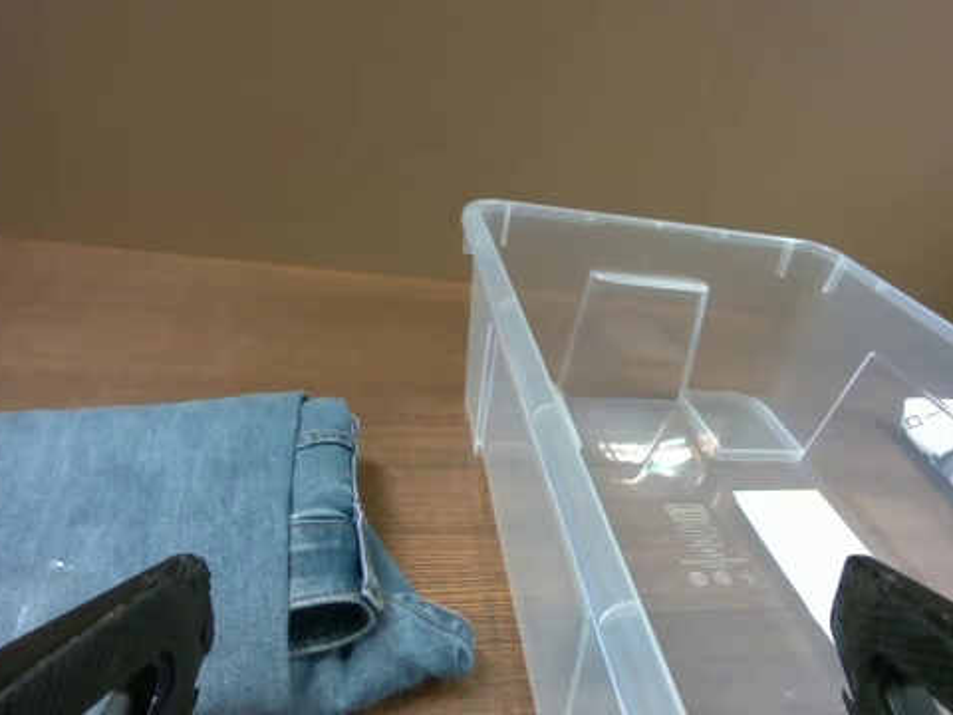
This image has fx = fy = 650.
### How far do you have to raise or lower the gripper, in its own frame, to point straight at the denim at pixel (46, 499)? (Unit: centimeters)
down: 9.3

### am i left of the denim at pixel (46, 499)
No.

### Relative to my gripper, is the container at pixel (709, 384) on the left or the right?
right

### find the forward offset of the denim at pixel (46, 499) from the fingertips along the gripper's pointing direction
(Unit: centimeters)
13.7

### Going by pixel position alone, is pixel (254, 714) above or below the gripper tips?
Below.

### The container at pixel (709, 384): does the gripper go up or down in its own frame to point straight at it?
down

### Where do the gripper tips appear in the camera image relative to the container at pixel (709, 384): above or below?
Below.

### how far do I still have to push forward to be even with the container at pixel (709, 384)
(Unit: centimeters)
36.8

